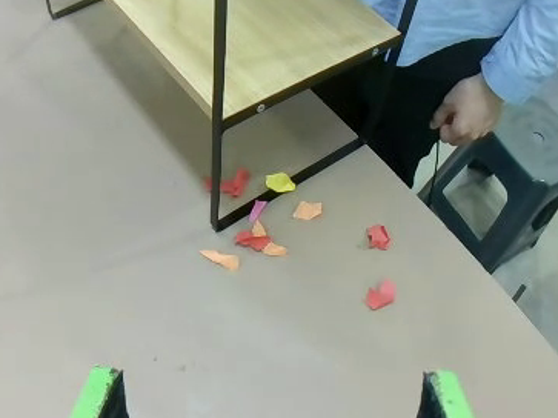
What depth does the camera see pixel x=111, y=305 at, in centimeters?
50.0 cm.
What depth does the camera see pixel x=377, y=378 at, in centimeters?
46.4 cm.
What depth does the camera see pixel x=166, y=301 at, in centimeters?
50.2 cm.
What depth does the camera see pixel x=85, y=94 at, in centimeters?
63.9 cm.
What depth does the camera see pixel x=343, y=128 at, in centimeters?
60.6 cm.
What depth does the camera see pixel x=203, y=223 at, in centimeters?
54.5 cm.
